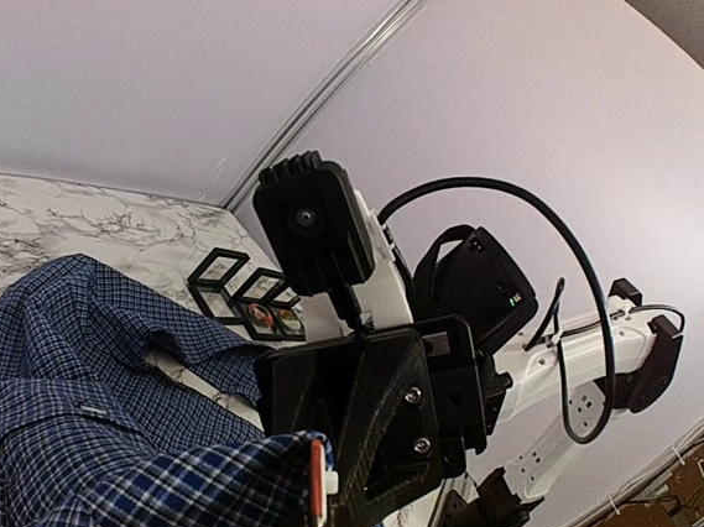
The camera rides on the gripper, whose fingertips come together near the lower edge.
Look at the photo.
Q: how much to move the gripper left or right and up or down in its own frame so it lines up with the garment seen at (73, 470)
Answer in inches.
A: 4.0 left; 1.4 down
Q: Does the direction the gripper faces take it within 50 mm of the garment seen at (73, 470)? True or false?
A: false
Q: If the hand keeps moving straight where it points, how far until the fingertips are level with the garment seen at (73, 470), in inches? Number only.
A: 1.6
